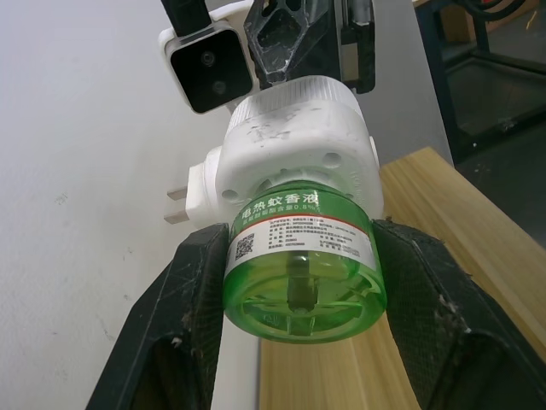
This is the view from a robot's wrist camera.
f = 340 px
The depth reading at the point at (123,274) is 27.9 centimeters.
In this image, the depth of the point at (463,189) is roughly 40.5 centimeters.
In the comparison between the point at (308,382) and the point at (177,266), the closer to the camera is the point at (177,266).
